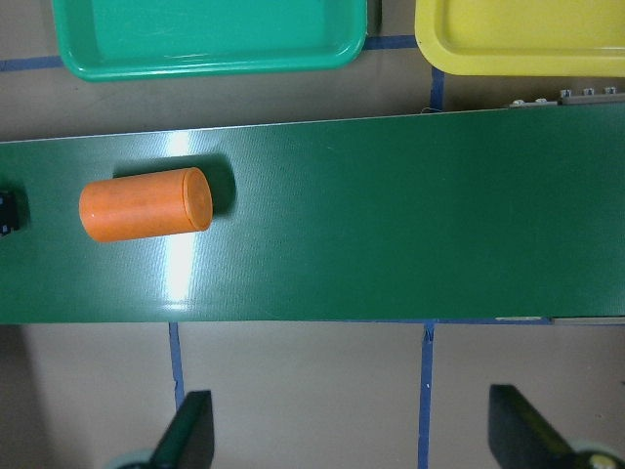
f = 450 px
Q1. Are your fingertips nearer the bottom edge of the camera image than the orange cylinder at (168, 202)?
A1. Yes.

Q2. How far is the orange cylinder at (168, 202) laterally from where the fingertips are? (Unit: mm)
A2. Left: 112 millimeters.

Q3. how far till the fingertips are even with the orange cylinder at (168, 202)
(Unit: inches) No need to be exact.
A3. Roughly 6 inches.

